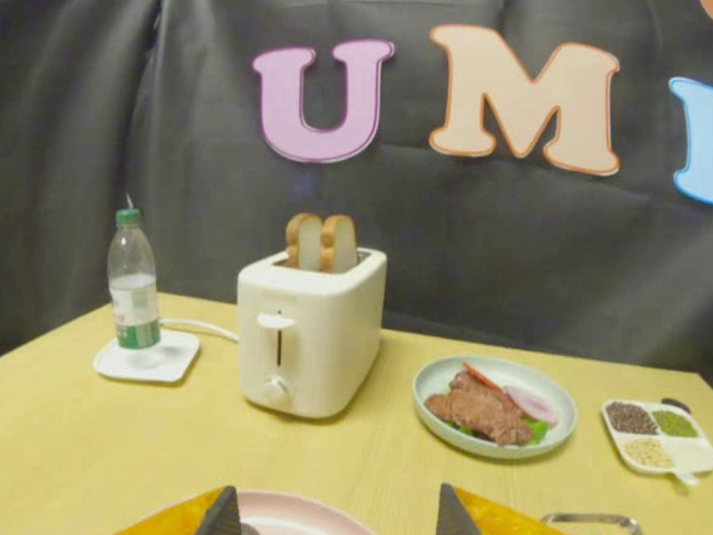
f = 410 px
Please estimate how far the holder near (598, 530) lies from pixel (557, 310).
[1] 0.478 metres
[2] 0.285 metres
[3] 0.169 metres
[1] 0.478 metres
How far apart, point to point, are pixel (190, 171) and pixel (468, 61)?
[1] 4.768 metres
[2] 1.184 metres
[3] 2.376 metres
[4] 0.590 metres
[4] 0.590 metres
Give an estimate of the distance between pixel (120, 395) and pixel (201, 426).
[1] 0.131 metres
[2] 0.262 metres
[1] 0.131 metres
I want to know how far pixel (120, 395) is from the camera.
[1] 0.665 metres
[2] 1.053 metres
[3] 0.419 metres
[3] 0.419 metres
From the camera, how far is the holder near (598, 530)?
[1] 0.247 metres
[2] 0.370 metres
[1] 0.247 metres
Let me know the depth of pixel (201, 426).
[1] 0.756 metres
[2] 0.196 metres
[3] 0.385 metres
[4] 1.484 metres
[3] 0.385 metres
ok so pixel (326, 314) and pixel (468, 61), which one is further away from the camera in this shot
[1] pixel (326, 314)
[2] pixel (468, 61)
[2] pixel (468, 61)
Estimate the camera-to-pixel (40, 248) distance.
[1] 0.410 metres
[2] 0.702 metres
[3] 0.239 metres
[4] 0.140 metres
[2] 0.702 metres
